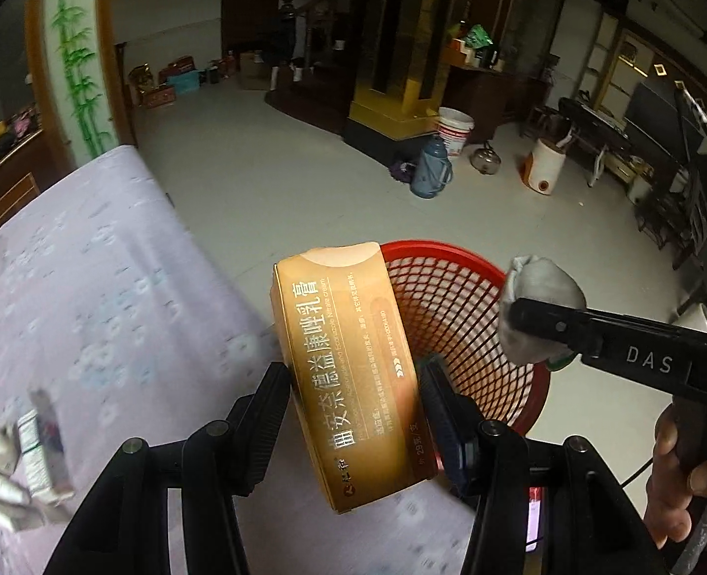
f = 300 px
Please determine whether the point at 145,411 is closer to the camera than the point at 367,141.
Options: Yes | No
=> Yes
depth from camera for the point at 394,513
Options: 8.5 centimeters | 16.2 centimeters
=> 16.2 centimeters
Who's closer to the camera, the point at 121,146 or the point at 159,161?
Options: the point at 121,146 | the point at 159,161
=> the point at 121,146
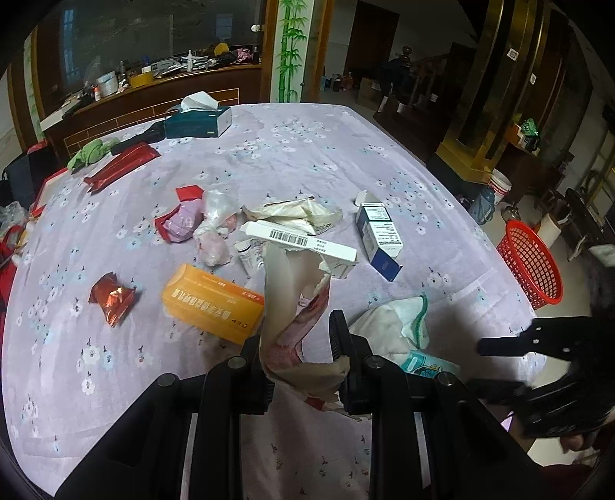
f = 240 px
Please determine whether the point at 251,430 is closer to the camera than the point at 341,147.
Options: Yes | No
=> Yes
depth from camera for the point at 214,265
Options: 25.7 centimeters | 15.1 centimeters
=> 25.7 centimeters
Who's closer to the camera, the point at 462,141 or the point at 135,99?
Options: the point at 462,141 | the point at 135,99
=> the point at 135,99
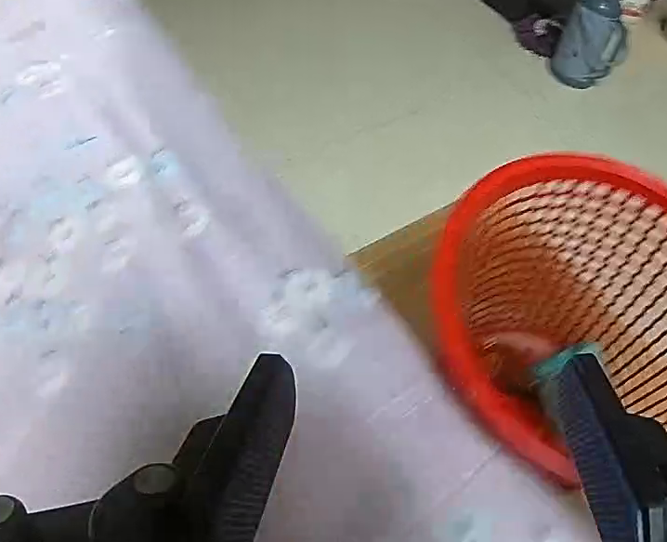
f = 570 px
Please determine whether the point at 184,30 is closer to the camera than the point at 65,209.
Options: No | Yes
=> No
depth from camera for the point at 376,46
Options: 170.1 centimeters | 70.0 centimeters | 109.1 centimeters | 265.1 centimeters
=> 170.1 centimeters
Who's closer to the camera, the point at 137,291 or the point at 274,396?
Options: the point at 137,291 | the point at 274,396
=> the point at 274,396
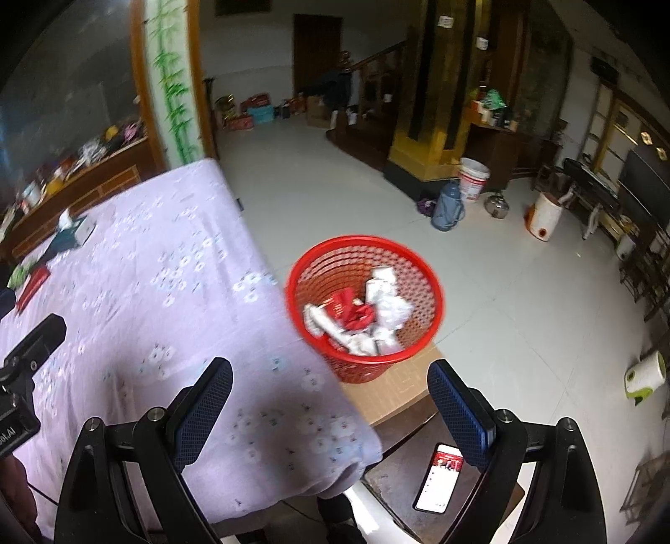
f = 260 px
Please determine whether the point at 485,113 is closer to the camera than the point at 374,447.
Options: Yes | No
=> No
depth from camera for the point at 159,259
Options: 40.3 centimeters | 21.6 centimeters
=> 40.3 centimeters
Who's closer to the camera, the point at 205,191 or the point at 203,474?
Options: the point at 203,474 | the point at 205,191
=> the point at 203,474
